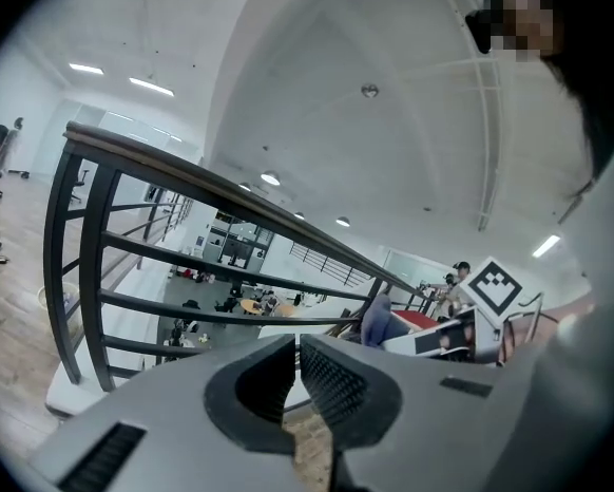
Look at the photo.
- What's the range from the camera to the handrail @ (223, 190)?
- 0.40 meters
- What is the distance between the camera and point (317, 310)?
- 3.37 meters
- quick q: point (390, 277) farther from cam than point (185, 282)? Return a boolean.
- false
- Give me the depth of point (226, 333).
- 4.73 meters
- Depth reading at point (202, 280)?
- 7.50 meters
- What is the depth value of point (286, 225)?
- 0.57 meters
